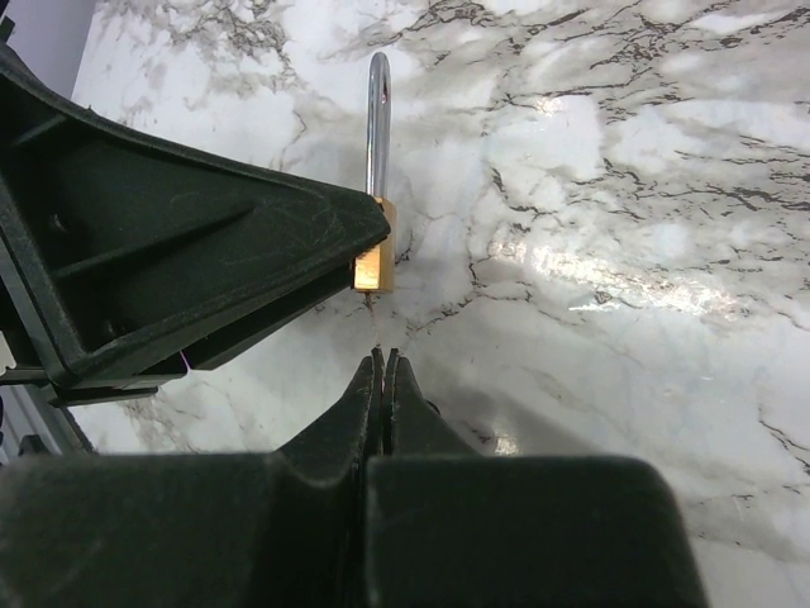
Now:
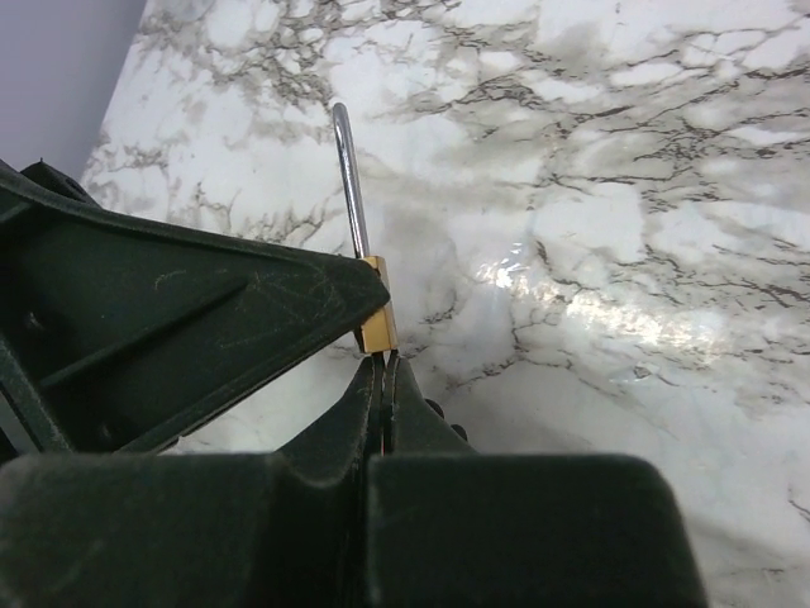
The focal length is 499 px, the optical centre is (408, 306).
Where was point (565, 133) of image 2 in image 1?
[518, 48]
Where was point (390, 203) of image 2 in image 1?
[345, 146]
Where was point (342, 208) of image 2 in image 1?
[300, 156]
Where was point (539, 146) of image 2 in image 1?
[492, 66]
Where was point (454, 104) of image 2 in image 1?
[405, 32]
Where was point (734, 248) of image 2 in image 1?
[698, 152]
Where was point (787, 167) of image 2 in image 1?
[754, 55]
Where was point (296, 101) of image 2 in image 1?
[251, 51]
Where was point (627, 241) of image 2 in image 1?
[584, 157]
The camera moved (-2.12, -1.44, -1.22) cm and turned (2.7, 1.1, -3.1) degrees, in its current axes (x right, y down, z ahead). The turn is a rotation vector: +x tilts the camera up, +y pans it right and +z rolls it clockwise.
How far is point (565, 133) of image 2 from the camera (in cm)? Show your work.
Same point in image 1: (518, 48)
Lens distortion: small
Corrected for the turn = (518, 48) rotated by (-2.7, -1.1, 3.1) degrees = (518, 84)
Parallax in y = 84 − 133 = -49 px
Pixels from centre = 84 − 306 = -222 px
Depth = (focal length × move down − pixels from centre × move ahead) ÷ parallax = (499 × (-1.44) − (-222) × (-1.22)) ÷ (-49) = (-718.56 − 270.84) ÷ (-49) = -989.4 ÷ (-49) = 20.2 cm
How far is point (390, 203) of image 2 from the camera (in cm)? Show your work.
Same point in image 1: (345, 146)
Lens distortion: small
Corrected for the turn = (345, 146) rotated by (-2.7, -1.1, 3.1) degrees = (344, 168)
Parallax in x = 344 − 390 = -46 px
Pixels from centre = 344 − 408 = -64 px
Depth = (focal length × move right − pixels from centre × move ahead) ÷ parallax = (499 × (-2.12) − (-64) × (-1.22)) ÷ (-46) = (-1057.88 − 78.08) ÷ (-46) = -1135.96 ÷ (-46) = 24.7 cm
